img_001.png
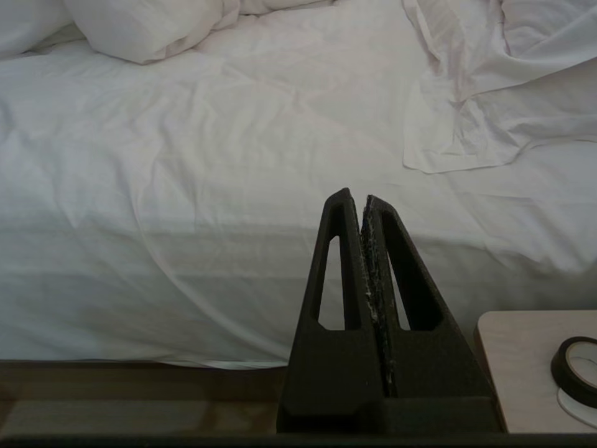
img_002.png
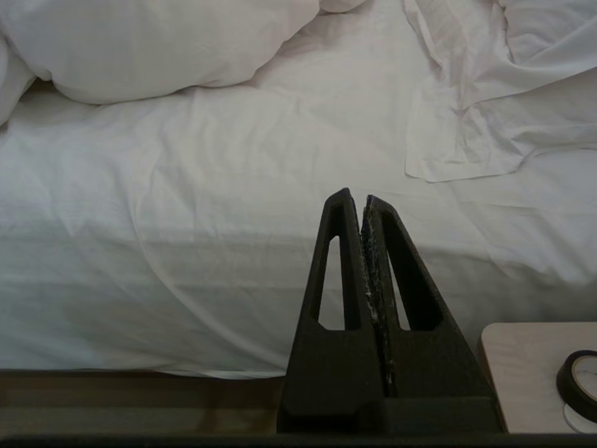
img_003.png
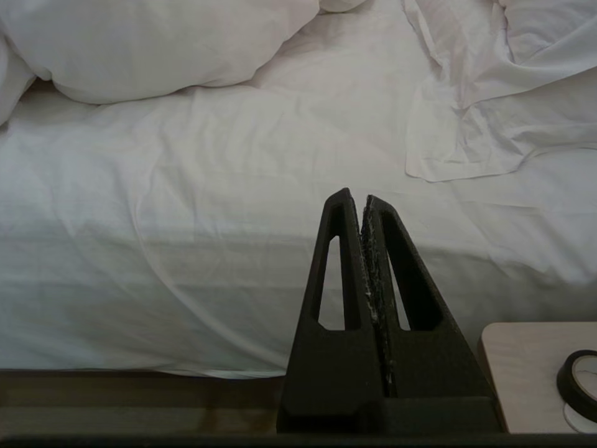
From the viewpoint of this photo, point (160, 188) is 442 mm away.
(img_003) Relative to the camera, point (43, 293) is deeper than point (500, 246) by 84 mm.
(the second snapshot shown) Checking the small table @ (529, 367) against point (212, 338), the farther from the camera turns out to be point (212, 338).
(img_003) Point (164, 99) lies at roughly 567 mm from the camera.
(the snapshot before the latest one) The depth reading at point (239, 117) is 523 mm.
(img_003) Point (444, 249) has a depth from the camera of 380 mm.
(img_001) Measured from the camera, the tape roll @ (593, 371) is 308 mm away.
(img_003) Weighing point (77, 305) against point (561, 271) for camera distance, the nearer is point (561, 271).
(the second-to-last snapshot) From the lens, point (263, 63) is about 603 mm away.
